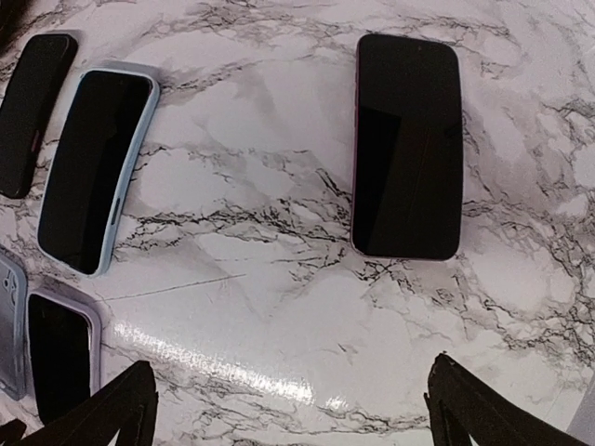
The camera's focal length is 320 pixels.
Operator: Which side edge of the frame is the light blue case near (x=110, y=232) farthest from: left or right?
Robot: right
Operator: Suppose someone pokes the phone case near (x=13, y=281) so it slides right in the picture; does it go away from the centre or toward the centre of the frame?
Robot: toward the centre
